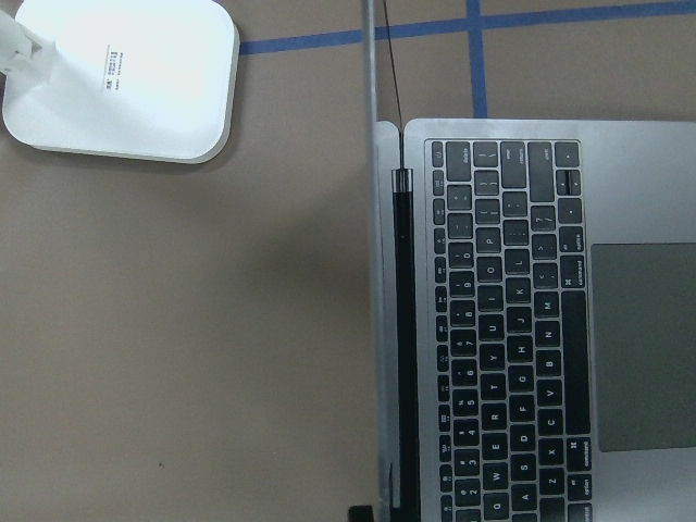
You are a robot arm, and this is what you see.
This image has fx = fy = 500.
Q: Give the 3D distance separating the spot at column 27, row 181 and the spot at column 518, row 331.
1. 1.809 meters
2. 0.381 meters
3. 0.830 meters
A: 2. 0.381 meters
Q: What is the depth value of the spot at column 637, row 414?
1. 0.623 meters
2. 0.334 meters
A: 2. 0.334 meters
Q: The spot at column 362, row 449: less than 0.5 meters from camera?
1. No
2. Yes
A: 2. Yes
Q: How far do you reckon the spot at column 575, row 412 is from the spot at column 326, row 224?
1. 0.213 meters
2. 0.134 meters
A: 1. 0.213 meters
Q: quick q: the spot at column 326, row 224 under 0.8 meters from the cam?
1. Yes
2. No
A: 1. Yes
